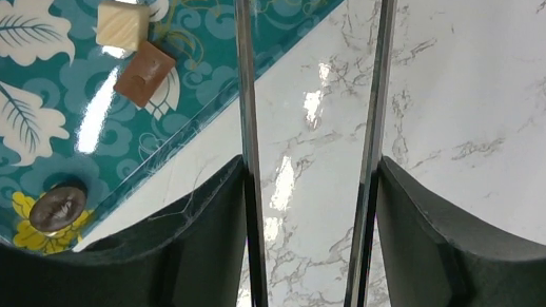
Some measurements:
Operator: If one arm comes in from the left edge of the photo and another from the right, which arm is nearer to the teal flowered tray seen at (55, 116), left or right?
(1) right
(2) left
Robot: 2
Operator: Tapping the cream square seen at (122, 21) on its left edge sends it which way, away from the centre or toward the centre of the image?
(1) toward the centre
(2) away from the centre
Robot: 1
